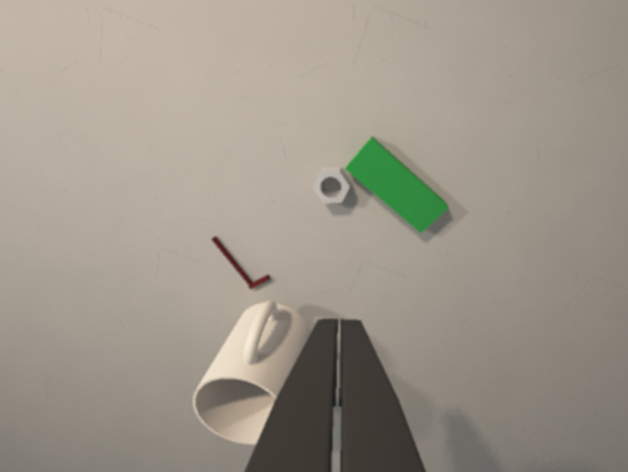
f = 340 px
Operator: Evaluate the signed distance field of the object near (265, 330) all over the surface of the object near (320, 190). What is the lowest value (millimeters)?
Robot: 98 mm
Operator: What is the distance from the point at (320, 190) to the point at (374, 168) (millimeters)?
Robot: 45 mm
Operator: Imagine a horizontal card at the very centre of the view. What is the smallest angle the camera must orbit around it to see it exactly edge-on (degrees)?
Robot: 62 degrees
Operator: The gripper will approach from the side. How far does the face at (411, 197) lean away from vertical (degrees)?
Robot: 90 degrees
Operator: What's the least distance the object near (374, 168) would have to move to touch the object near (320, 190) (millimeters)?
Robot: 4 mm
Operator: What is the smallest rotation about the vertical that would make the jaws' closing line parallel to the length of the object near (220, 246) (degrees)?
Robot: 56 degrees
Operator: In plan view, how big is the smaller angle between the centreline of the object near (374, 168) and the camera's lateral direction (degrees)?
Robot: 37 degrees
